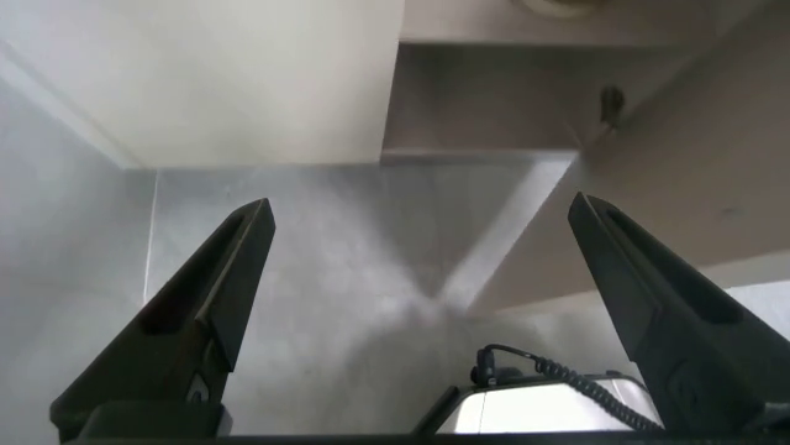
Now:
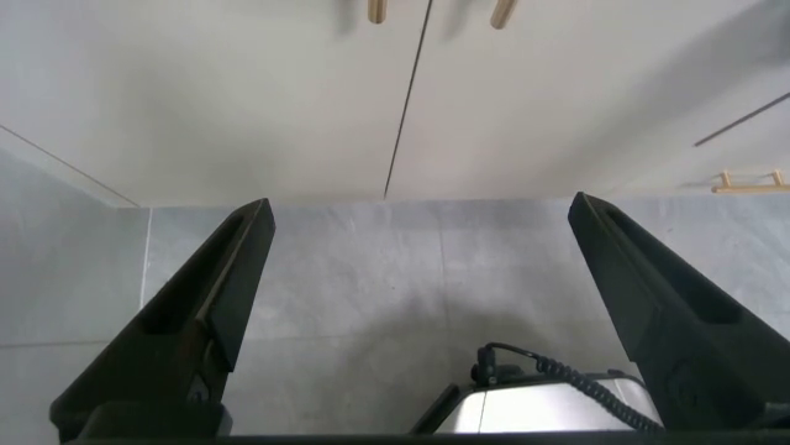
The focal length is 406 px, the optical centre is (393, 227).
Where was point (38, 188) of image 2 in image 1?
[55, 134]
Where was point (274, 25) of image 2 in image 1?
out of view
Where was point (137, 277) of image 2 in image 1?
[143, 237]
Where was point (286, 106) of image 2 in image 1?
[287, 46]
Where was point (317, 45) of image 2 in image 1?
out of view
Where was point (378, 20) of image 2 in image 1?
out of view
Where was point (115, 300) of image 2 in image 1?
[122, 255]
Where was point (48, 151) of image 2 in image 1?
[66, 94]
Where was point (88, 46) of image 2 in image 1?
out of view
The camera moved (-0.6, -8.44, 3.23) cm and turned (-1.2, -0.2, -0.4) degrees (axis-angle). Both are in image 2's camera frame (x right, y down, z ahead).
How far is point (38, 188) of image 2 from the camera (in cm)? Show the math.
Same point in image 1: (55, 134)
Lens distortion: small
Without the rotation = (55, 134) rotated by (1.2, 0.2, 0.4) degrees = (56, 123)
Parallax in y = 123 - 188 = -65 px
Pixels from centre = 123 - 227 = -104 px
Depth = (focal length × move down - pixels from centre × move ahead) / parallax = (406 × (-8.44) - (-104) × 3.23) / (-65) = (-3426.64 - (-335.92)) / (-65) = -3090.72 / (-65) = 47.5 cm
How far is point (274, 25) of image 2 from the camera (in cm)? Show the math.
Same point in image 1: out of view, so can't triangulate
Estimated depth ≈ 28.8 cm
